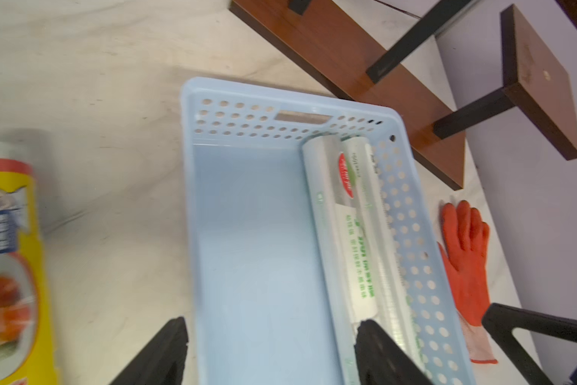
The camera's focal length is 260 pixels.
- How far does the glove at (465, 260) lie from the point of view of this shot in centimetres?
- 40.9 cm
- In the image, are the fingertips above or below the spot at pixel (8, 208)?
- Below
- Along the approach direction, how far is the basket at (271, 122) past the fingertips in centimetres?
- 19.7 cm
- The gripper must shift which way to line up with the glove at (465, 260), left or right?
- Right
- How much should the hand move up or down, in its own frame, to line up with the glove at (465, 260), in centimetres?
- 19.2 cm down
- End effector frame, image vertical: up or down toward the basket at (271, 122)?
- Up
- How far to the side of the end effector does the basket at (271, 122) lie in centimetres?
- 0.5 cm left
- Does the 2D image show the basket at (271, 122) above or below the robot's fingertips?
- Above
